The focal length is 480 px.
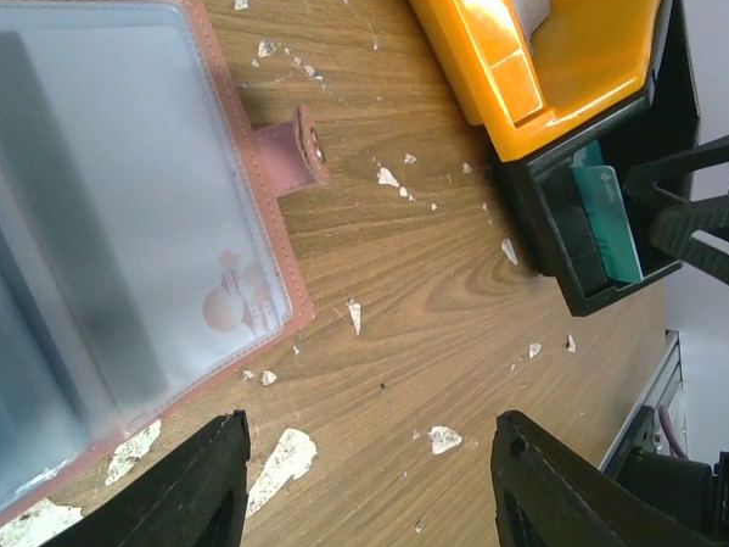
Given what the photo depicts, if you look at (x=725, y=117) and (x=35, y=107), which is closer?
(x=35, y=107)

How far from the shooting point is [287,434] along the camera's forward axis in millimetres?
159

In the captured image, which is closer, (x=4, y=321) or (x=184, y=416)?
(x=4, y=321)

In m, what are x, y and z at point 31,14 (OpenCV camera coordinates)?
(-0.071, -0.055, 0.100)

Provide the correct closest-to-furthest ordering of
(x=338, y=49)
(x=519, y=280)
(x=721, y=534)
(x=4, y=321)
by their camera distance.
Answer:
(x=4, y=321) < (x=338, y=49) < (x=519, y=280) < (x=721, y=534)

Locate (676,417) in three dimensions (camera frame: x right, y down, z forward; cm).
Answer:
(41.4, 19.1, 62.8)

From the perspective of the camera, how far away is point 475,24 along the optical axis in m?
0.188

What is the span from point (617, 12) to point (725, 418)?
63.7cm

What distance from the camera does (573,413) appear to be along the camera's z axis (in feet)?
1.179

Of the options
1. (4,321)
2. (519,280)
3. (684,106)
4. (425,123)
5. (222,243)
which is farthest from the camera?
(684,106)

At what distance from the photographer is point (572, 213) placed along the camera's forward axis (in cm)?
25.9

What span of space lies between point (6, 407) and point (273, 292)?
69mm

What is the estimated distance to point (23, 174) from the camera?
9.8cm

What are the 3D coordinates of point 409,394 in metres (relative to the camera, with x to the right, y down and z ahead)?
(0.020, 0.052, 0.208)

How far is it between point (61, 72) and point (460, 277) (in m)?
0.186

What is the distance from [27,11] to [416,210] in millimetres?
152

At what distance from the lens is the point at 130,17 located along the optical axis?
0.114m

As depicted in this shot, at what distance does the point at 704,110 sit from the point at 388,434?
609 millimetres

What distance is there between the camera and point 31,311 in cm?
9.9

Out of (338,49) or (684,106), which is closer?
(338,49)

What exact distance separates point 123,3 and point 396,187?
0.118 metres

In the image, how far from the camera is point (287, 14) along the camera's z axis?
16.2 cm

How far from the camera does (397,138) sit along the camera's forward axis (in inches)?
8.09
